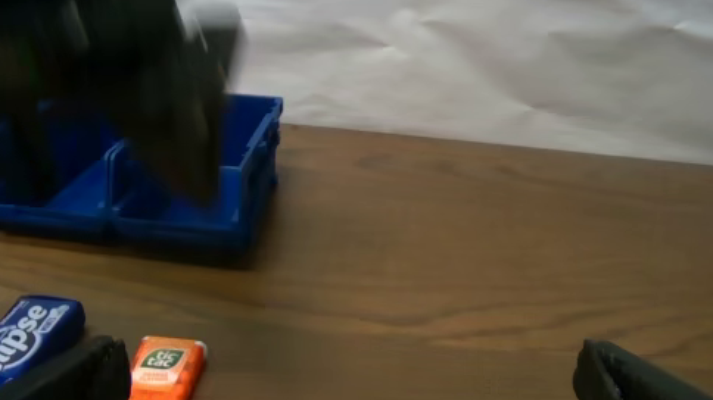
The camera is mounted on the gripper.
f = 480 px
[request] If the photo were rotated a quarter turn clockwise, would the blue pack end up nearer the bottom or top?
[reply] top
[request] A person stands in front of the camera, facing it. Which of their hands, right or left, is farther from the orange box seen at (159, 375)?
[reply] left
